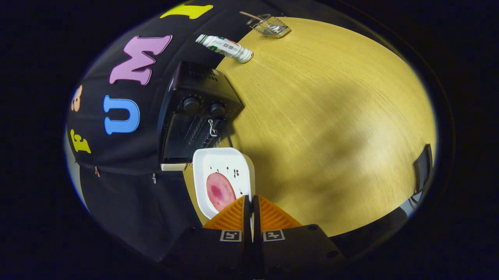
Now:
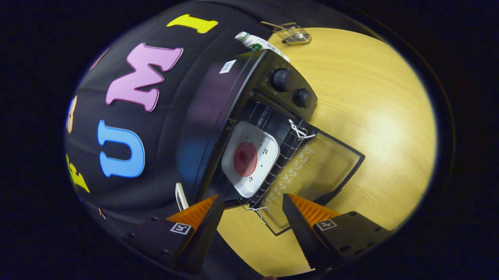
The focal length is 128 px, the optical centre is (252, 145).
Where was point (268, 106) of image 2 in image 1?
[184, 115]
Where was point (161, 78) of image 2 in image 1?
[153, 61]
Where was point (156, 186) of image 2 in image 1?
[147, 140]
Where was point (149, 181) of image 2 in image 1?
[140, 135]
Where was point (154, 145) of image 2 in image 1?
[147, 109]
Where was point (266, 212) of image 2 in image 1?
hidden
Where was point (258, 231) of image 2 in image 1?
hidden
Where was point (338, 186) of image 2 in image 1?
hidden
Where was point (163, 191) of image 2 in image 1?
[151, 144]
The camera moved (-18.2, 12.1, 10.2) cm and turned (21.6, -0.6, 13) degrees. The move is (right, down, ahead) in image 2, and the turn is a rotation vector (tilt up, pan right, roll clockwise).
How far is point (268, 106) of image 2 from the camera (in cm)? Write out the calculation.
In image 1: (184, 115)
Lens distortion: too large to triangulate
Depth by eye ≈ 16.9 cm
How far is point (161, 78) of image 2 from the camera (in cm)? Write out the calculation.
In image 1: (153, 61)
Lens distortion: too large to triangulate
Depth by eye ≈ 38.9 cm
